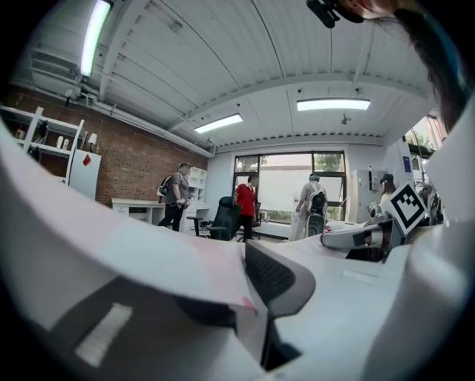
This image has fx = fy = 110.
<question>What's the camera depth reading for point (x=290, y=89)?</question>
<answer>1.36 m</answer>
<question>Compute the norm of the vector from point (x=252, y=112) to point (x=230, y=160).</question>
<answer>1.86 m</answer>
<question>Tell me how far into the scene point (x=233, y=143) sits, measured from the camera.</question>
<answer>3.71 m</answer>
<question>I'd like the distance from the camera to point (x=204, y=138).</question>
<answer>3.44 m</answer>
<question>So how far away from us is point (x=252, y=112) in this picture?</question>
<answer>2.11 m</answer>
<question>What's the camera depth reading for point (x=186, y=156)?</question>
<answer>3.44 m</answer>
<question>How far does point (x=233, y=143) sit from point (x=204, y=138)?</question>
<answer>0.99 m</answer>
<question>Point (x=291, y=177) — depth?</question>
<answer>3.10 m</answer>
